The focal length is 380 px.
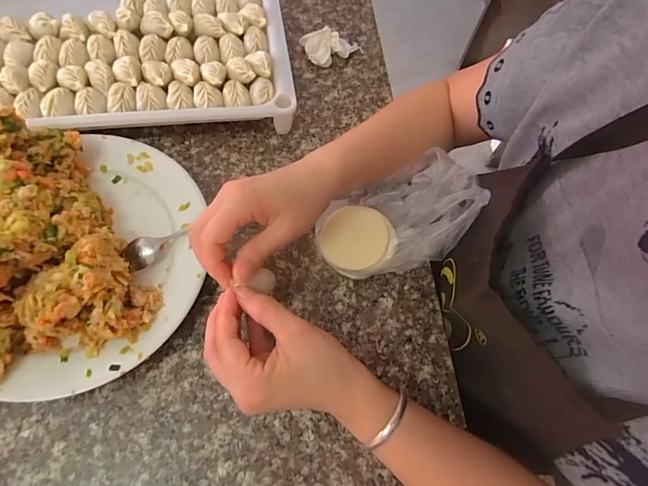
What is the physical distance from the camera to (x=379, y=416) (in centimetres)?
26.6

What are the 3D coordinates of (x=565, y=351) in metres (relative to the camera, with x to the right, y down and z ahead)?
(0.167, 0.075, 0.259)

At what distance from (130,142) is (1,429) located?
0.896ft

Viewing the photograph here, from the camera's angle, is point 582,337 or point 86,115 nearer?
point 582,337

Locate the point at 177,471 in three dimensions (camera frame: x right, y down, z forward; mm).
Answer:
(-117, 183, 300)

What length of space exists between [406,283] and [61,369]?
1.020ft

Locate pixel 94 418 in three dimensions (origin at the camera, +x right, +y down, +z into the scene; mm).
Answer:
(-190, 145, 311)

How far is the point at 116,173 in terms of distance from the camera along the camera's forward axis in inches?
15.13

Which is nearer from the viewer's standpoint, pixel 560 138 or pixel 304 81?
pixel 560 138

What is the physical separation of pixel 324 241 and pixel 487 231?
145mm

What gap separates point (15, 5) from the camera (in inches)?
18.82

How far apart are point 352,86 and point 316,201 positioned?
0.245m

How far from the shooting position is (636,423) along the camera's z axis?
210mm

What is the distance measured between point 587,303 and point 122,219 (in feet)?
1.294

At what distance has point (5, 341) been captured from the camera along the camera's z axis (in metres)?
0.297

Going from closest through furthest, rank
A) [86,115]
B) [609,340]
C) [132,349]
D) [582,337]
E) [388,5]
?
[609,340]
[582,337]
[132,349]
[86,115]
[388,5]

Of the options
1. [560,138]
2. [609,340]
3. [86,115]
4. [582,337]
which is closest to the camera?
[609,340]

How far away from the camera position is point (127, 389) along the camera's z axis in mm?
321

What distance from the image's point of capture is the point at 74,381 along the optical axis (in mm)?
298

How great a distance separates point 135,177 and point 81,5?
303 mm

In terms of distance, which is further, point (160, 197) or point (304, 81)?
point (304, 81)

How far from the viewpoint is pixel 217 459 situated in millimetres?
307

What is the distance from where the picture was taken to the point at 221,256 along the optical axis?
0.275m
